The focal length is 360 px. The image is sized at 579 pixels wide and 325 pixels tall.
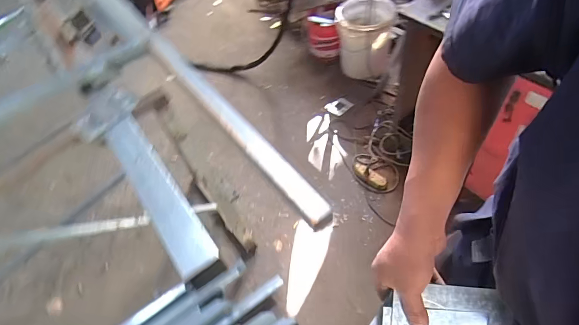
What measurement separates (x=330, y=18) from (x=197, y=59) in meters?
0.90

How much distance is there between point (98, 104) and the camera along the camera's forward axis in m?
0.99

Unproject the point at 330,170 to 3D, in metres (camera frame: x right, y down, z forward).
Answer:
(0.195, 0.036, 1.728)

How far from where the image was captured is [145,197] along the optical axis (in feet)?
2.65

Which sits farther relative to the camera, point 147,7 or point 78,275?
point 147,7

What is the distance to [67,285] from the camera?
1.57 metres

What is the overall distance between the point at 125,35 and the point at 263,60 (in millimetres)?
1079

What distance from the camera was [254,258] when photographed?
148.8 centimetres

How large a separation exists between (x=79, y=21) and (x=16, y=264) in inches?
45.92

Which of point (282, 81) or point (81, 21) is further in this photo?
point (282, 81)

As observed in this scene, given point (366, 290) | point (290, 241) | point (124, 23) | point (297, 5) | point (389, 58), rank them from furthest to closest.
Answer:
1. point (297, 5)
2. point (389, 58)
3. point (290, 241)
4. point (366, 290)
5. point (124, 23)

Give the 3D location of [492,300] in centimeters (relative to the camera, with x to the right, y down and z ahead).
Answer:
(25.3, 17.3, 45.3)

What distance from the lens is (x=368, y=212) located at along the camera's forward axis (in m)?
1.58

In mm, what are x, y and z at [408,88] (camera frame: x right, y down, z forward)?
(571, -353, 1732)

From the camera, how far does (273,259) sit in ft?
4.94

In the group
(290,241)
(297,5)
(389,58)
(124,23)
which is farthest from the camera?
(297,5)

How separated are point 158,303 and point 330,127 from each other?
1127 mm

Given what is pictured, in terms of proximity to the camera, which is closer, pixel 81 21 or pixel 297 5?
pixel 81 21

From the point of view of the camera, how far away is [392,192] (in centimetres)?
161.7

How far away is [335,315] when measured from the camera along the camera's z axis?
1.34m

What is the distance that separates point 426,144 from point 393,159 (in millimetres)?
1339

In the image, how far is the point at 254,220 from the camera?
163.4 centimetres

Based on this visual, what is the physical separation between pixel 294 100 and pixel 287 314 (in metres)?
1.14
